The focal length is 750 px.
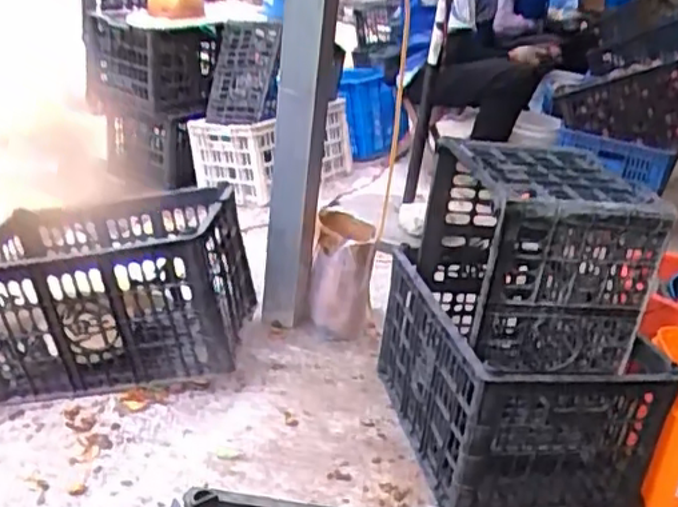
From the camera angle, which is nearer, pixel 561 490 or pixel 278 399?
pixel 561 490

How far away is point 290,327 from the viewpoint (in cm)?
166.2

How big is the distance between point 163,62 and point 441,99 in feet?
3.336

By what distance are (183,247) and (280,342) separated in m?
0.379

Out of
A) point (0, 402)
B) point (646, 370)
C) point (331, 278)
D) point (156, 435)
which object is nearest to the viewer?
point (646, 370)

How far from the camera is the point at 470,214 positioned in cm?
139.4

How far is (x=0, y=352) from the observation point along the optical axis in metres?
1.408

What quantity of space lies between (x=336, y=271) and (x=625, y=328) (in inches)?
24.14

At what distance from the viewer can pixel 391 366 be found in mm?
1464

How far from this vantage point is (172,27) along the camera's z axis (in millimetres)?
2563

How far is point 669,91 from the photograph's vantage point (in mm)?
2286

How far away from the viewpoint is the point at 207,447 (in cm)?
125.0

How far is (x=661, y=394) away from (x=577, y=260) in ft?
0.791

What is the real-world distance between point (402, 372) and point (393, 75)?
1.622m

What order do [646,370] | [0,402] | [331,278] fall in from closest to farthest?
1. [646,370]
2. [0,402]
3. [331,278]

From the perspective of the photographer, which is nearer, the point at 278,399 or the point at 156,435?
the point at 156,435

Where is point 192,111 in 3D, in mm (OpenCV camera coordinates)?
(-516, -502, 2705)

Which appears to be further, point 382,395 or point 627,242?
point 382,395

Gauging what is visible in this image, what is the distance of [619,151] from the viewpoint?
2.322m

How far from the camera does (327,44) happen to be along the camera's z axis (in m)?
2.445

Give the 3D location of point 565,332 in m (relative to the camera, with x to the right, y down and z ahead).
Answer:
(0.365, 0.128, 1.183)

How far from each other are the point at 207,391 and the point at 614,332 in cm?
74.4

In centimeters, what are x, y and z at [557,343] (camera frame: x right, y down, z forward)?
(35.7, 14.7, 119.9)
